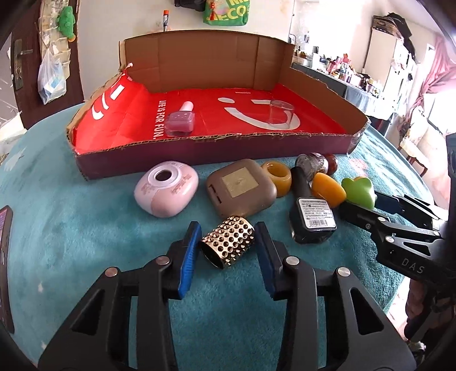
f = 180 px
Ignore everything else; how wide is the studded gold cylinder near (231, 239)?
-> 2.4 centimetres
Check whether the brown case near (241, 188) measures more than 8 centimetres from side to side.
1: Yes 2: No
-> 2
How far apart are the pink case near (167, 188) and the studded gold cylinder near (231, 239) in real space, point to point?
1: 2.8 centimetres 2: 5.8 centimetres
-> 2
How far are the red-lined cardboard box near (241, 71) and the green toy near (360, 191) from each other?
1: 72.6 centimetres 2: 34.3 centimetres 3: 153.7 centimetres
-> 2
